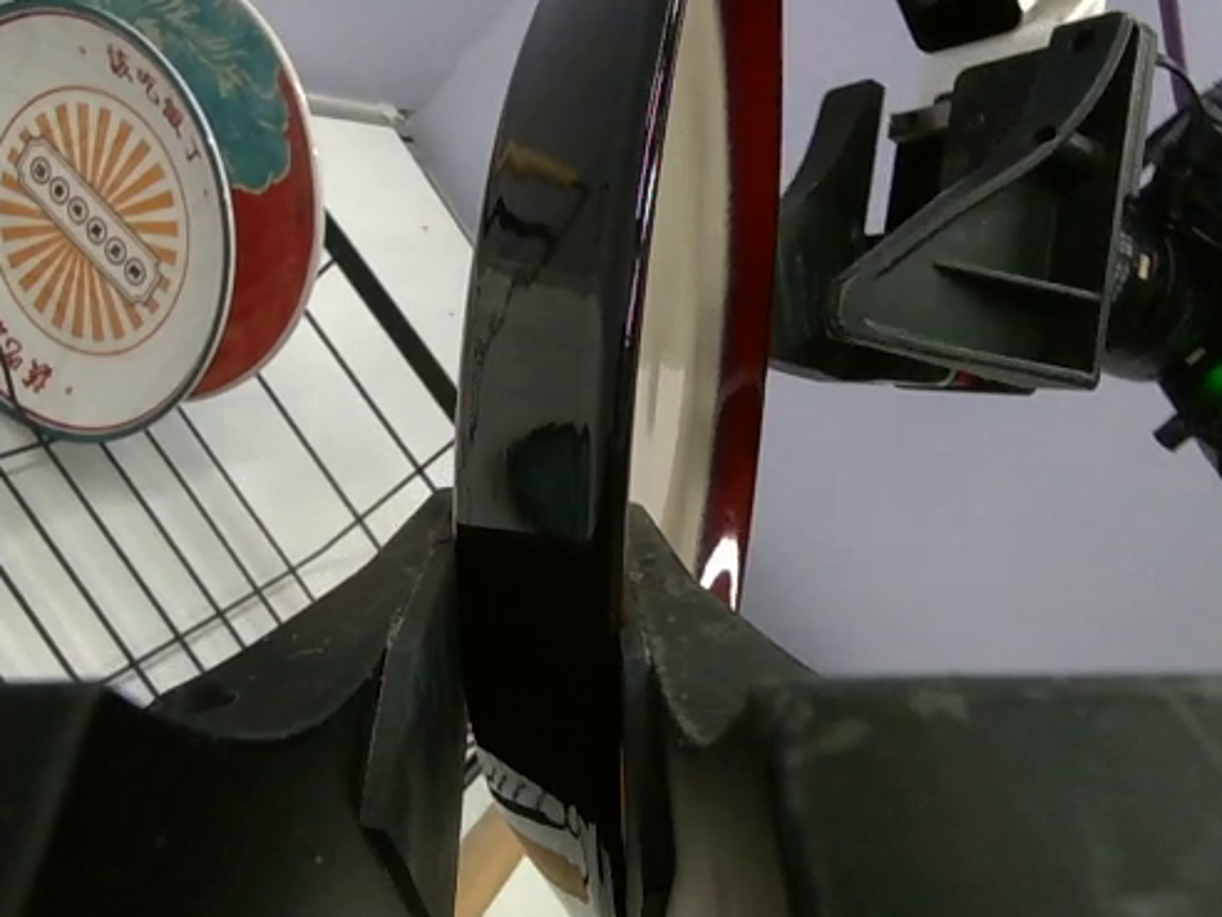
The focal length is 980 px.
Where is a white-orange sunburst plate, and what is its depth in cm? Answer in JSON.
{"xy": [65, 182], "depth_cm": 44.9}
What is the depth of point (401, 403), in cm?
71.5
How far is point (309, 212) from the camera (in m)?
0.432
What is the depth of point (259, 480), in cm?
57.1
